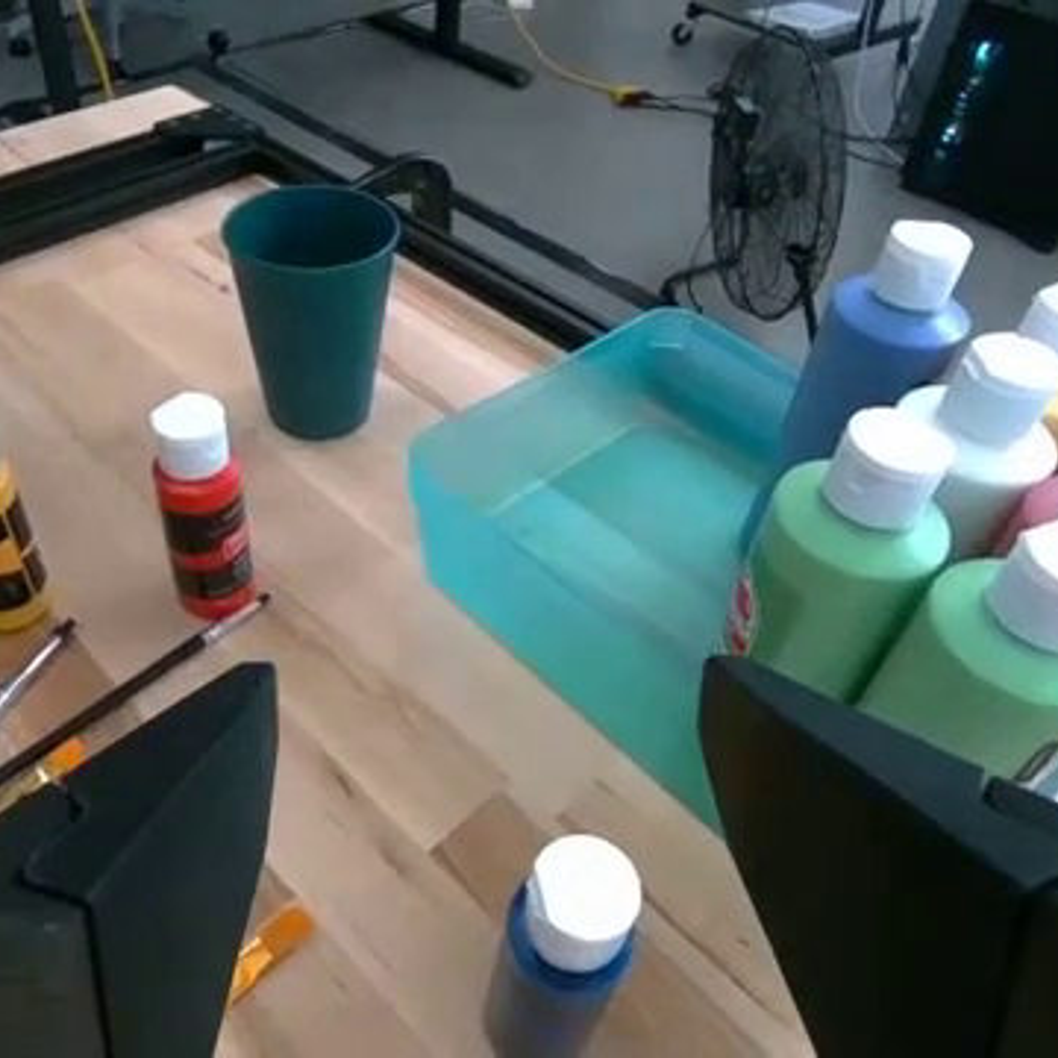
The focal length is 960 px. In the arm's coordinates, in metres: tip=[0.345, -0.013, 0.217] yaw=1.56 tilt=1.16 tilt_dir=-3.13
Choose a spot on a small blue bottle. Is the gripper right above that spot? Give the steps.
Small blue bottle: pixel (562, 959)
Where the gripper would land: below the picture
Offset right in the picture ≈ 0.020 m
Offset up in the picture ≈ 0.028 m
Picture right, in the arm's axes = (cos(yaw), sin(yaw)) = (cos(1.56), sin(1.56)) = (0.011, 1.000)
Picture up, in the arm's axes = (-sin(yaw), cos(yaw)) = (-1.000, 0.011)
Move = offset right × picture right + offset up × picture up = 0.020 × (0.011, 1.000) + 0.028 × (-1.000, 0.011) = (-0.028, 0.020) m
New position = tip + move = (0.345, -0.013) + (-0.028, 0.020) = (0.317, 0.007) m
Length of the move = √((-0.028)² + 0.020²) = 0.034 m
Lined up (within 0.02 m)? 0.034 ≥ 0.02, so no
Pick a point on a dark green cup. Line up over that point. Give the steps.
Dark green cup: pixel (310, 236)
Where the gripper would land: below the picture
Offset right in the picture ≈ -0.071 m
Offset up in the picture ≈ 0.378 m
Picture right, in the arm's axes = (cos(yaw), sin(yaw)) = (cos(1.56), sin(1.56)) = (0.011, 1.000)
Picture up, in the arm's axes = (-sin(yaw), cos(yaw)) = (-1.000, 0.011)
Move = offset right × picture right + offset up × picture up = -0.071 × (0.011, 1.000) + 0.378 × (-1.000, 0.011) = (-0.379, -0.067) m
New position = tip + move = (0.345, -0.013) + (-0.379, -0.067) = (-0.034, -0.080) m
Length of the move = √((-0.379)² + (-0.067)²) = 0.385 m
Lined up before the move (within 0.02 m)? 0.385 ≥ 0.02, so no
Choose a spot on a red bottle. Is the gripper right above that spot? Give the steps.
Red bottle: pixel (198, 471)
Where the gripper would land: below the picture
Offset right in the picture ≈ -0.097 m
Offset up in the picture ≈ 0.203 m
Picture right, in the arm's axes = (cos(yaw), sin(yaw)) = (cos(1.56), sin(1.56)) = (0.011, 1.000)
Picture up, in the arm's axes = (-sin(yaw), cos(yaw)) = (-1.000, 0.011)
Move = offset right × picture right + offset up × picture up = -0.097 × (0.011, 1.000) + 0.203 × (-1.000, 0.011) = (-0.204, -0.095) m
New position = tip + move = (0.345, -0.013) + (-0.204, -0.095) = (0.141, -0.108) m
Length of the move = √((-0.204)² + (-0.095)²) = 0.225 m
Lined up (within 0.02 m)? 0.225 ≥ 0.02, so no
